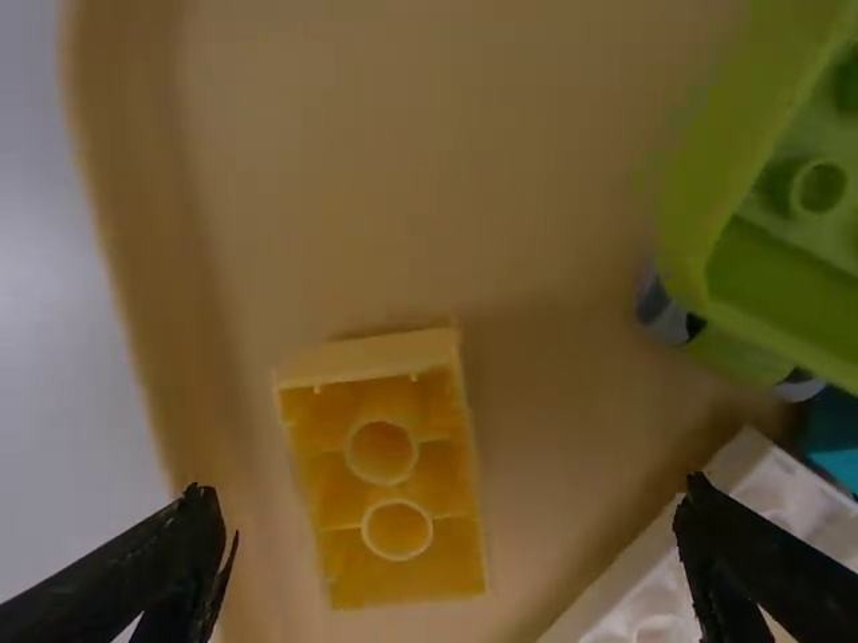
Would a move to the left bring the gripper in line with the yellow block at (x=382, y=462)?
Yep.
Please tell me the depth of the yellow block at (x=382, y=462) as seen from the camera. I need it in inches. Round it. Don't use digits.
Four inches.
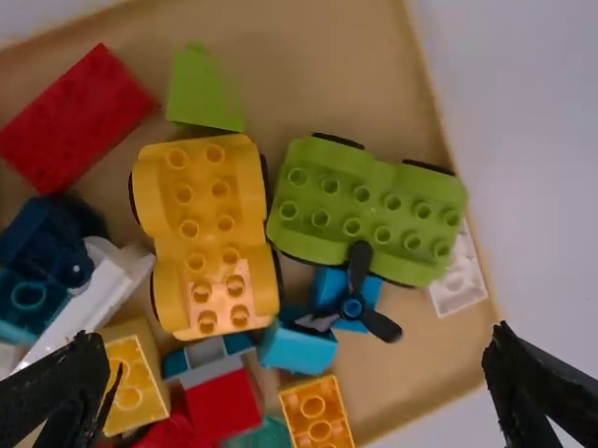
Would a move to the left bring the gripper in line with the wooden tray at (x=312, y=34)?
Nope.
Please tell me the depth of the wooden tray at (x=312, y=34) as seen from the camera. I need it in inches. Round it. Don't use digits.
Eight inches.
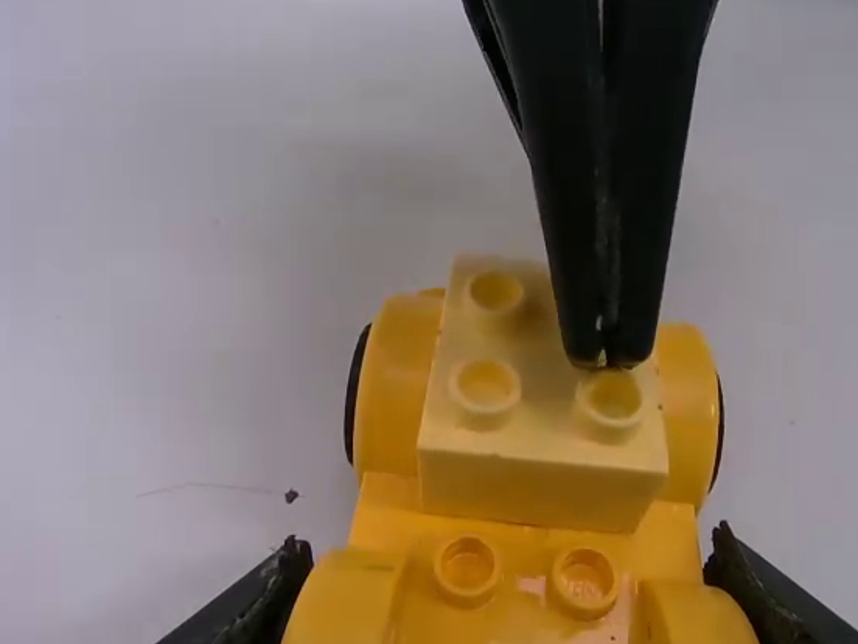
Please tell me the depth of the pale yellow block at (x=541, y=481) as seen from the camera. I need it in inches. Round it. Don't use digits.
Three inches.
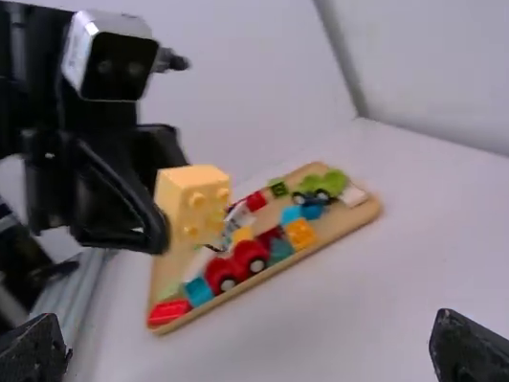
Please tell me the depth of the block at (x=192, y=203) as seen from the camera. I need it in inches. Round it. Don't use digits.
Seven inches.
